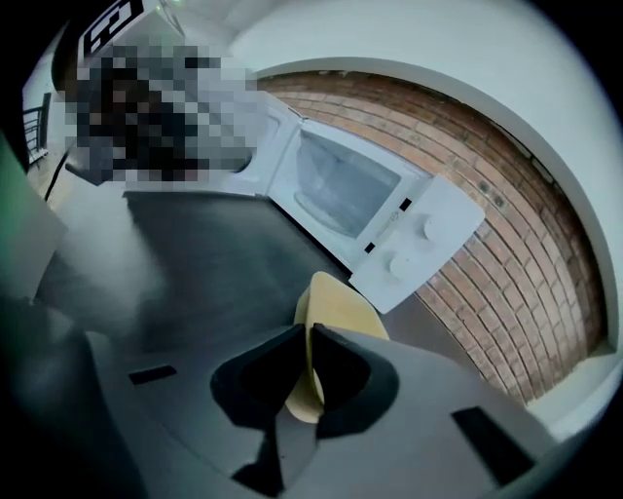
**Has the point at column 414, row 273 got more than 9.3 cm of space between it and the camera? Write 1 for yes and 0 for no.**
1

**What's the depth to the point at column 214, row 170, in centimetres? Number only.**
26.3

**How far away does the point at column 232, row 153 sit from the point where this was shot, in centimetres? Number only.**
26.5

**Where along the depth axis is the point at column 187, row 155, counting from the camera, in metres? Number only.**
0.201

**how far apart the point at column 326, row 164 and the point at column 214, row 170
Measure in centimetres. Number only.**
37.6

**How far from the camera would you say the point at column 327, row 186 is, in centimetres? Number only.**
52.0

